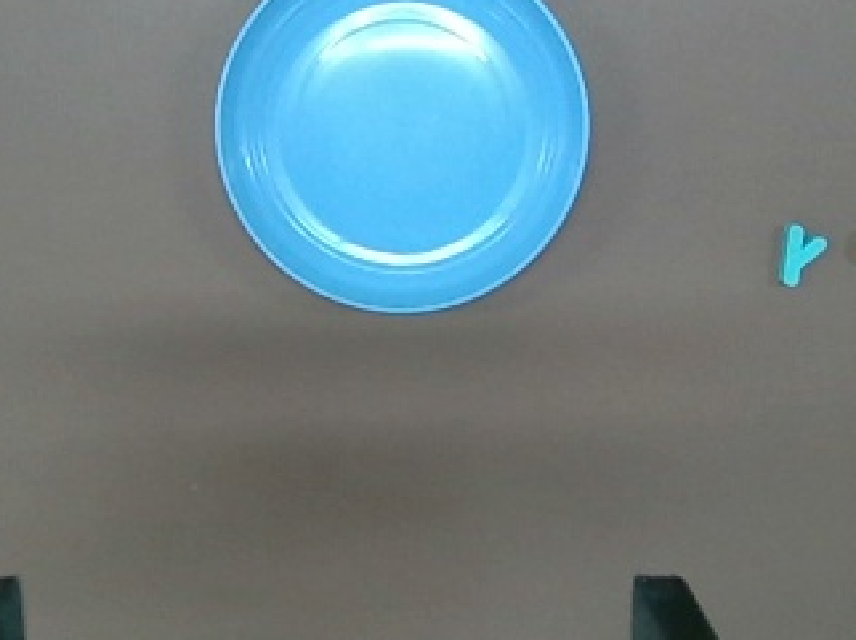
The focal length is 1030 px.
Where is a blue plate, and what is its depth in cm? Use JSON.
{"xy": [402, 126], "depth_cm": 56.1}
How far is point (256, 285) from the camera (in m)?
0.58
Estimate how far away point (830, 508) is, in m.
0.60
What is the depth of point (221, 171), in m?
0.57
